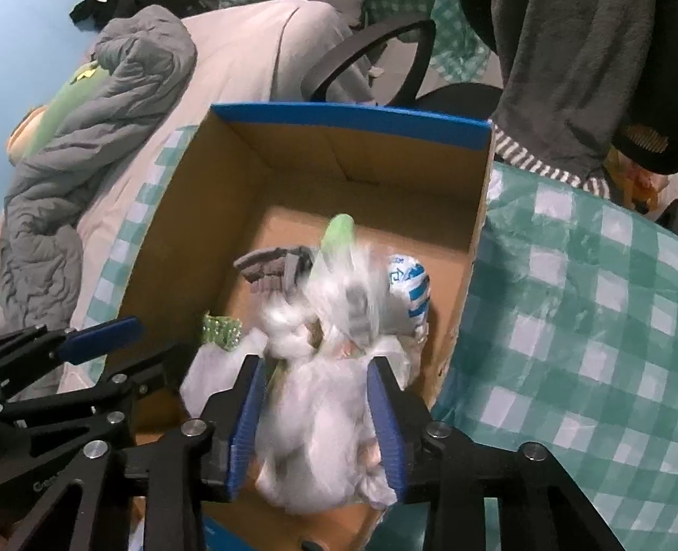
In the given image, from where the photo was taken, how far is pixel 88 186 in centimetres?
88.7

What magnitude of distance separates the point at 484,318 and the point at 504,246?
2.47 inches

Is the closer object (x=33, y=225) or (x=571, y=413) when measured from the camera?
(x=571, y=413)

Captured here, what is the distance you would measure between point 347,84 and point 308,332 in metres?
1.114

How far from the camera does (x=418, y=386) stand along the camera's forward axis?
24.5 centimetres

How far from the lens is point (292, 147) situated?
278 mm

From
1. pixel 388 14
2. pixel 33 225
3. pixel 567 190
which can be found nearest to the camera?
pixel 567 190

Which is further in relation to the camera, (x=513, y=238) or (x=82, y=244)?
(x=82, y=244)

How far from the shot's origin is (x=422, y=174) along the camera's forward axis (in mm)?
245

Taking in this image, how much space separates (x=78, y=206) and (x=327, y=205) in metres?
1.082

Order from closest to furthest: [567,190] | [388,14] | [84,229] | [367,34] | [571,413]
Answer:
[571,413]
[567,190]
[367,34]
[84,229]
[388,14]

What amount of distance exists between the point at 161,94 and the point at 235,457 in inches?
42.25

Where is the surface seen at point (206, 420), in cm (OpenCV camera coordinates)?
(-3.7, 4.1, 8.2)

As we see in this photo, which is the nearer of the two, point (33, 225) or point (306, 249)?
point (306, 249)

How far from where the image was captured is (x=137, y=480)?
0.059m

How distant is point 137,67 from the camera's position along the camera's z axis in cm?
69.3

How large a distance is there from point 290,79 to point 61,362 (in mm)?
946

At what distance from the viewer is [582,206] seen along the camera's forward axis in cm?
23.7

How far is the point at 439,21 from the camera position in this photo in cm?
101.3

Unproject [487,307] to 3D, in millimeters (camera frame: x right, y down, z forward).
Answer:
(119, 25, 248)

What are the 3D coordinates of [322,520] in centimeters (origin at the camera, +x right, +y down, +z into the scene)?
(-1.0, 21.1, 23.1)

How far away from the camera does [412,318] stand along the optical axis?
0.716ft

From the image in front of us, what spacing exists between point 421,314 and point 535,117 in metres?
0.479
